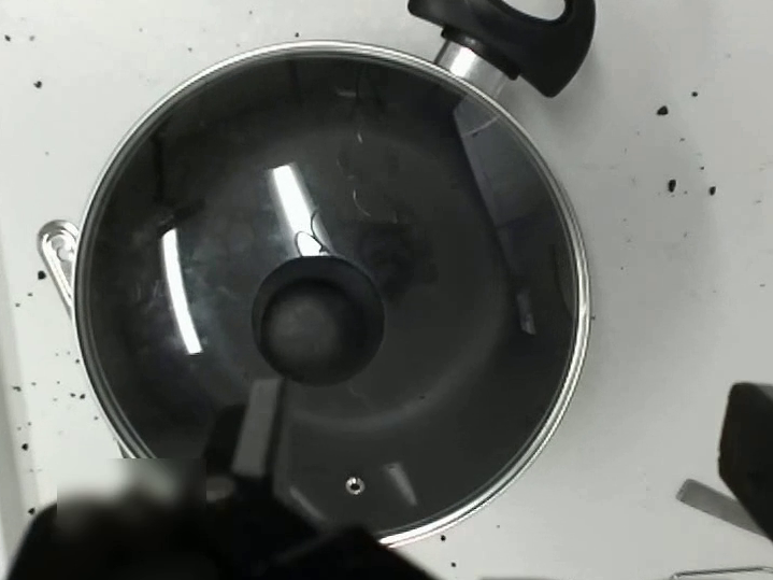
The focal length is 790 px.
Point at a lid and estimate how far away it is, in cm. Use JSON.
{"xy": [231, 287], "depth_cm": 48.0}
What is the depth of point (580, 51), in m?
0.35
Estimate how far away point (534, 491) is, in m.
0.51
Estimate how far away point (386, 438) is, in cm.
49.8
